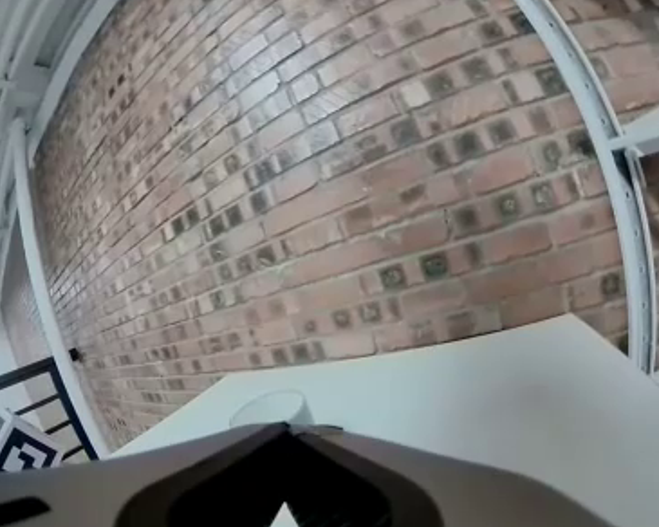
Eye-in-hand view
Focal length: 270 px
The distance from the camera to the spot at (58, 143) exceeds that to the spot at (416, 271) by 50.3 centimetres.
The distance from the camera to the spot at (76, 343) exceeds that to the spot at (154, 430) by 77.3 centimetres.
The distance from the camera to the spot at (213, 47) exceeds that to the cup at pixel (269, 406) by 32.2 centimetres.
The distance from the camera to the spot at (51, 195) exceeds that to the spot at (376, 62) by 62.8 centimetres.
The spot at (58, 143) and the cup at pixel (269, 406) sit about 178.9 centimetres from each other.
The segment joining the spot at (416, 271) and the spot at (154, 430) has a length of 62.2 centimetres.
